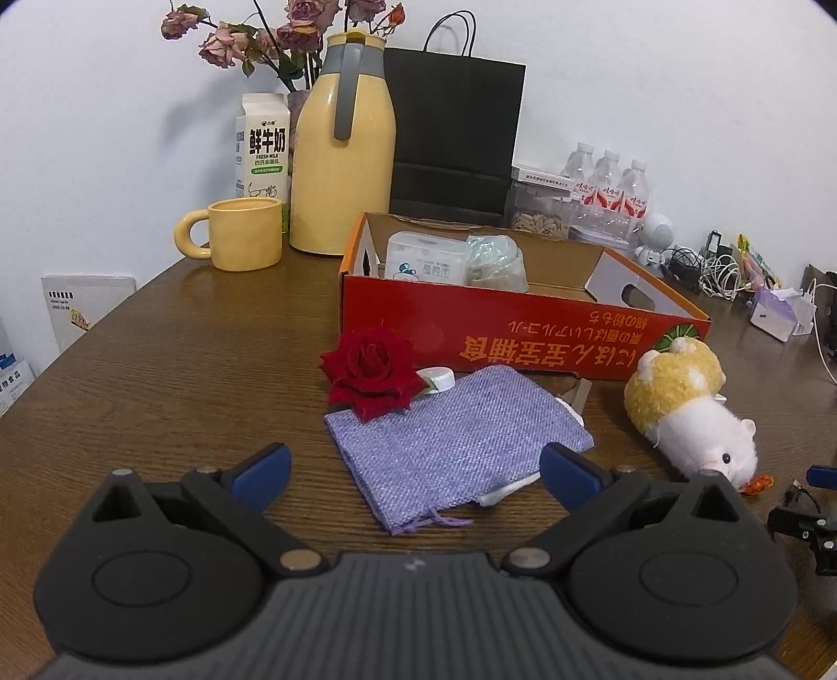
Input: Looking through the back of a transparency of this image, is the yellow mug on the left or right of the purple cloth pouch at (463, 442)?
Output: right
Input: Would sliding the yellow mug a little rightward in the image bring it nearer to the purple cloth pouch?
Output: yes
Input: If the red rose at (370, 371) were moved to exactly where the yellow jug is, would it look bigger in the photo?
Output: no
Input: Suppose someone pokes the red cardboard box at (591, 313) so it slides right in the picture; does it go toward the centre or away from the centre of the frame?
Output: away from the centre
